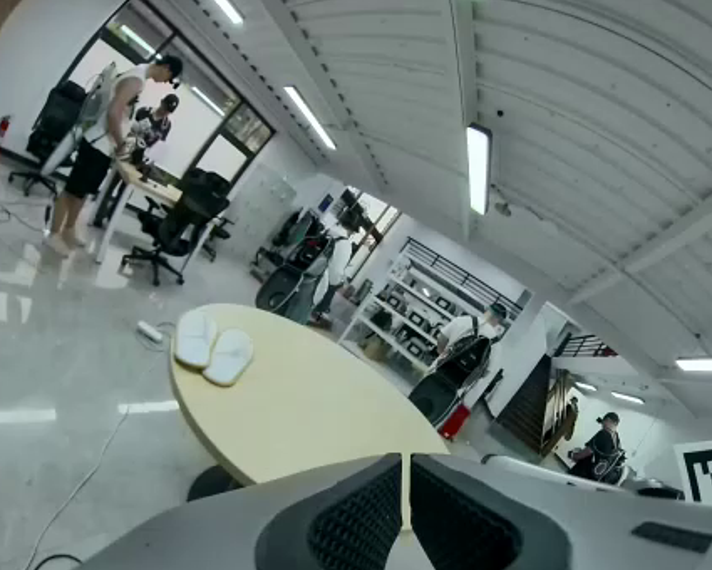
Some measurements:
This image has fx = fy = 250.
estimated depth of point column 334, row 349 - 119.3 cm
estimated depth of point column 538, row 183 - 205.4 cm
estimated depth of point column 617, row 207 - 144.9 cm
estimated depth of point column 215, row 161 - 446.9 cm
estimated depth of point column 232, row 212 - 461.7 cm
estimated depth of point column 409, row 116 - 264.6 cm
